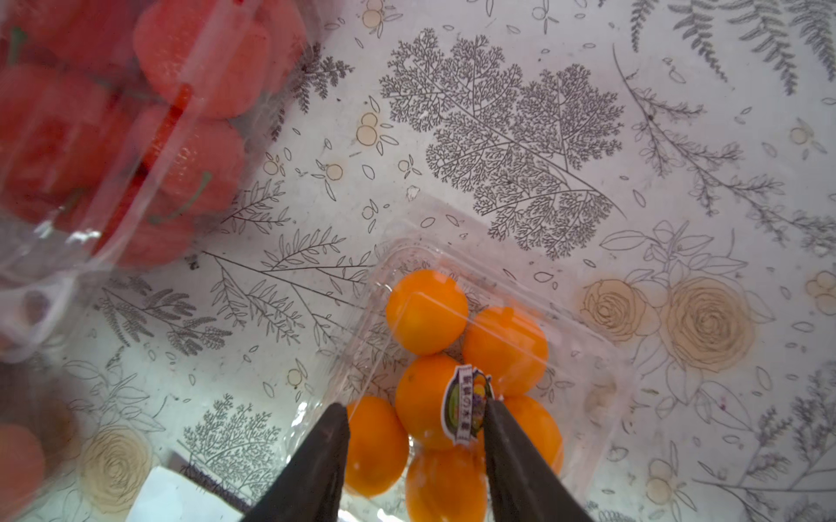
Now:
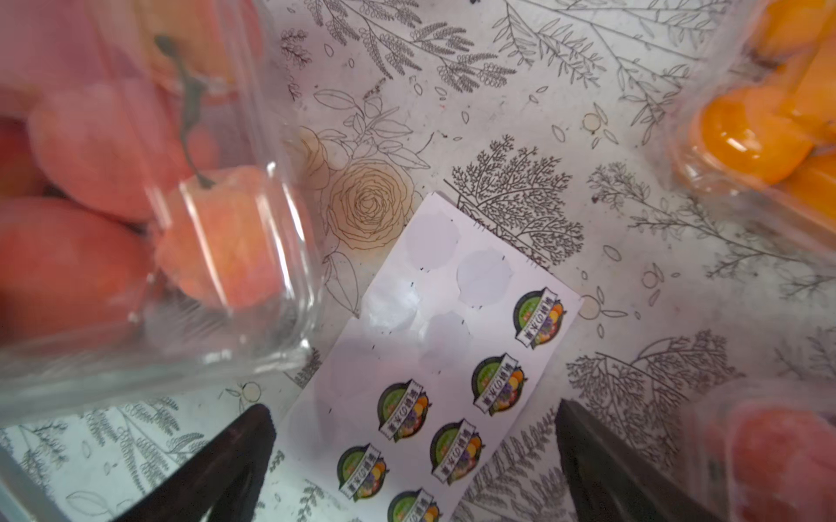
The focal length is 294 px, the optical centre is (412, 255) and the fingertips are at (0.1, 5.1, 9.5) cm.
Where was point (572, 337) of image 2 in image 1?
out of view
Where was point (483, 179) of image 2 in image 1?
[209, 437]
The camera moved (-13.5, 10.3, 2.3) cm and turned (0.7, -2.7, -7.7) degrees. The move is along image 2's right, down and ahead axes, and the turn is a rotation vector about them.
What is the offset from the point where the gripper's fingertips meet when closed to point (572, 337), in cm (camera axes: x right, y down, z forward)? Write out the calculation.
Match in image 1: out of view, so can't triangulate
Depth ~ 11.6 cm
Right of the camera ~ 6.3 cm
Down from the camera ~ 3.0 cm
From the fingertips = (right, down, depth) - fingertips = (6.3, 3.0, 11.6) - (0.1, 5.1, 9.5) = (6.2, -2.1, 2.1) cm
Between the fingers? no
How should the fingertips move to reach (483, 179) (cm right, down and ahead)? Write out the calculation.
Match in image 1: (209, 437)
Lens distortion: small
Corrected for the turn = (209, 437) rotated by (-0.7, 2.7, 7.7) degrees = (206, 409)
Shift in x = 206 - 483 = -277 px
Pixels from centre = 206 - 412 = -206 px
Depth = (focal length * move right - pixels from centre * move ahead) / shift = (294 * (-13.5) - (-206) * 2.3) / (-277) = (-3969 - (-473.8)) / (-277) = -3495.2 / (-277) = 12.6 cm
Right of the camera ~ 3.0 cm
Down from the camera ~ -3.0 cm
From the fingertips = (right, down, depth) - fingertips = (3.0, -3.0, 12.6) - (0.1, 5.1, 9.5) = (2.9, -8.1, 3.1) cm
Between the fingers? no
